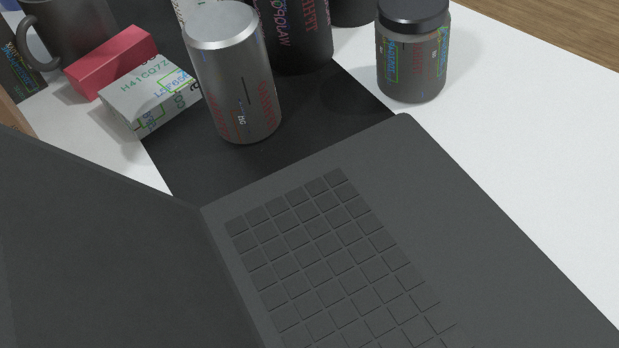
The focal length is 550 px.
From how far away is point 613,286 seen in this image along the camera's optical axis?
15.57 inches

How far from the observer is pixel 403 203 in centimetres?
45.0

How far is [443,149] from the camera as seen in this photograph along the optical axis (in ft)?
1.580

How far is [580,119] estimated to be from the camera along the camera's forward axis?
498 millimetres

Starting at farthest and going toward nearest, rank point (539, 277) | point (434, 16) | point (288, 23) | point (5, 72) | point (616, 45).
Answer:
point (616, 45)
point (5, 72)
point (288, 23)
point (434, 16)
point (539, 277)

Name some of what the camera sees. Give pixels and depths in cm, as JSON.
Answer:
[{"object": "block", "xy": [110, 61], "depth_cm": 59.7}, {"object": "box", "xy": [150, 95], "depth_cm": 55.6}, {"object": "can", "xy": [233, 70], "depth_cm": 45.7}, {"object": "jar", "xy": [412, 47], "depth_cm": 48.1}]

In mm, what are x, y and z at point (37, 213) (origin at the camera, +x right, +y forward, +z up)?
(-151, 303, -22)

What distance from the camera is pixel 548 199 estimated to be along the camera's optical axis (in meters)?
0.449

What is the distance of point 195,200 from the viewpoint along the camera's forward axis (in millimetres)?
496

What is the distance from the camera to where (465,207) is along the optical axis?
1.443ft

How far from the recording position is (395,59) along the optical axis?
1.631 feet

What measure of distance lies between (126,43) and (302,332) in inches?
15.55

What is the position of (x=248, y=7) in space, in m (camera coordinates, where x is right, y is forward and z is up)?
(-0.052, 0.464, 0.141)

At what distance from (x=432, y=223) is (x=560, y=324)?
0.379ft

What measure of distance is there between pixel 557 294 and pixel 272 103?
0.944ft

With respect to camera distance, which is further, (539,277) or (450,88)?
(450,88)

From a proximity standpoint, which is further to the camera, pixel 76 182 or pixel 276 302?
pixel 276 302
